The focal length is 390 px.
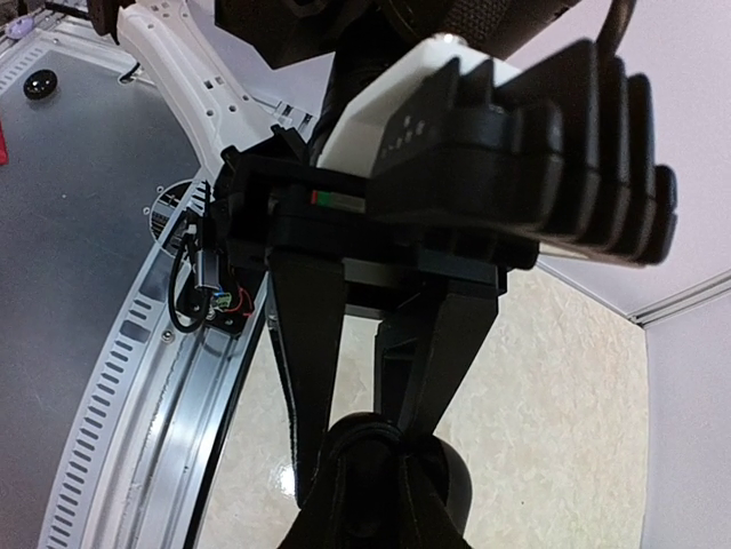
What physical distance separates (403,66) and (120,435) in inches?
13.99

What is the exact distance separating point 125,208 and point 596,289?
779 millimetres

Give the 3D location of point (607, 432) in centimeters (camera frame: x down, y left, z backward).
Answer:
(25.7, -38.6, -50.9)

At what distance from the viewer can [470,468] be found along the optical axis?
397mm

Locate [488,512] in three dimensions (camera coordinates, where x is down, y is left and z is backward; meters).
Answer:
(0.280, -0.142, -0.382)

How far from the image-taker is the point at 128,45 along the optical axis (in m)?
0.268

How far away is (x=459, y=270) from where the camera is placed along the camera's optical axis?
112 mm

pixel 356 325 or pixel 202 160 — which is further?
pixel 356 325

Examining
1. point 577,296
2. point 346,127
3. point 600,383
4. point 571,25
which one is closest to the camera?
point 346,127

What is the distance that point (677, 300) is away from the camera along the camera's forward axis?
0.616m

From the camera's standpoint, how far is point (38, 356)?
26.3 cm

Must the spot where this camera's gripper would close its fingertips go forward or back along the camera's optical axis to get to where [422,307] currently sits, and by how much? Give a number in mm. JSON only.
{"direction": "forward", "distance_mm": 29}

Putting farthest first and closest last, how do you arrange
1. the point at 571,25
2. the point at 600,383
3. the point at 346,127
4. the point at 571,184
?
the point at 600,383, the point at 571,25, the point at 346,127, the point at 571,184

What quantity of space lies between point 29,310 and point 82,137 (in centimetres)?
21.2

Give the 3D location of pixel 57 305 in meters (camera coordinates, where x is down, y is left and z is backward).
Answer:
(0.031, 0.294, -0.289)

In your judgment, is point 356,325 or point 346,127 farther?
point 356,325

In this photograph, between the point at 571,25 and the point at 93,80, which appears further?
the point at 93,80

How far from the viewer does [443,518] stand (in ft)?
0.207

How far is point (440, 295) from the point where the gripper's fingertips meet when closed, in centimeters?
5.4

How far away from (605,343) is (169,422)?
65.7cm

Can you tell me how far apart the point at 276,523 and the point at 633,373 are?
65.1 cm

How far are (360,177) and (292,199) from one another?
0.021 meters

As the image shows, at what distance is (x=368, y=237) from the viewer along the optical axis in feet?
0.351

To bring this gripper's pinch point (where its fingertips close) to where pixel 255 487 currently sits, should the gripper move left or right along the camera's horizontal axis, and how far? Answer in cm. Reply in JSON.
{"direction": "left", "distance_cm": 10.2}

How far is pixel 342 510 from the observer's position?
0.073 m

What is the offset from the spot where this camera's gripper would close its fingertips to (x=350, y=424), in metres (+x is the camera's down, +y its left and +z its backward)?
(-0.012, 0.006, -0.006)

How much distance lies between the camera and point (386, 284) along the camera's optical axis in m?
0.119
